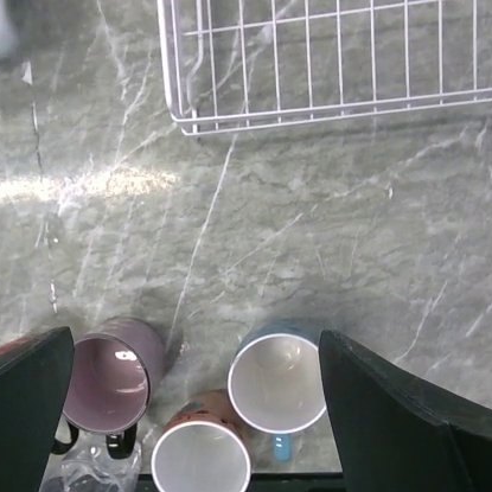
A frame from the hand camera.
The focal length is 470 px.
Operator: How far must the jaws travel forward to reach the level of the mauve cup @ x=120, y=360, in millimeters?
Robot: 165
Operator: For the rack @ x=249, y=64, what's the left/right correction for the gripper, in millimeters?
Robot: 40 to the right
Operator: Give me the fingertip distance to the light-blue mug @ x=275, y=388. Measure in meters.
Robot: 0.295
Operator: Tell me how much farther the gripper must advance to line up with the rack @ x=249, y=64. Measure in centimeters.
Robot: 35.1
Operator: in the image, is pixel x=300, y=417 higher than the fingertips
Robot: no
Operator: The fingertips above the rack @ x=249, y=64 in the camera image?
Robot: no
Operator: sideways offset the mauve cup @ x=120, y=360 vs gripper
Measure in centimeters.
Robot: 8.8 to the left
